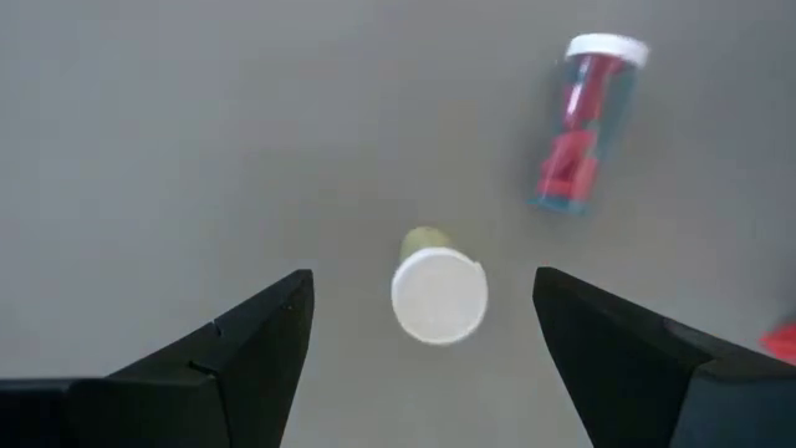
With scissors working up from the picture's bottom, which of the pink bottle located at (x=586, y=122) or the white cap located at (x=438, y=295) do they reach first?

the white cap

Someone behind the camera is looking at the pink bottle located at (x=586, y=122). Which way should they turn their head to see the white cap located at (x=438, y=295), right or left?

left

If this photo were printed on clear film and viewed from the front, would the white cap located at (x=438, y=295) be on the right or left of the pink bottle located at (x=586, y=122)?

left

